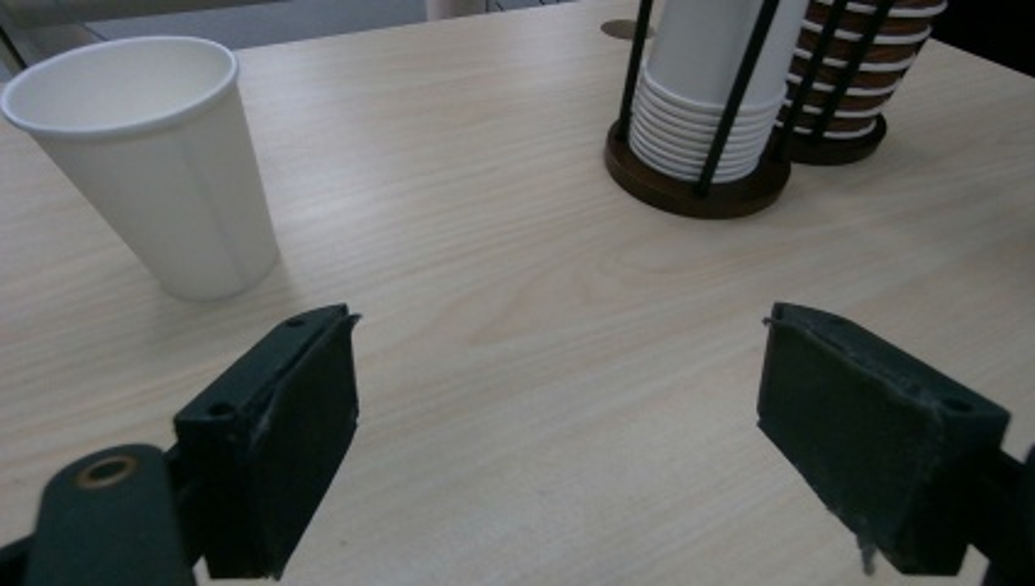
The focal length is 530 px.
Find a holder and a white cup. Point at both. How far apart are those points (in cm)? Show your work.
Holder: pixel (706, 198), depth ≈ 28.1 cm
White cup: pixel (150, 159), depth ≈ 18.0 cm
Offset across the image ≈ 22.6 cm
Depth offset = 28.1 − 18.0 = 10.1 cm
Straight-line distance = √(offset across the image² + depth offset²) = √(22.6² + 10.1²) = 24.8 cm
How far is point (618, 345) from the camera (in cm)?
22.6
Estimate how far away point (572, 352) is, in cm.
22.2
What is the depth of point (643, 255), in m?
0.265
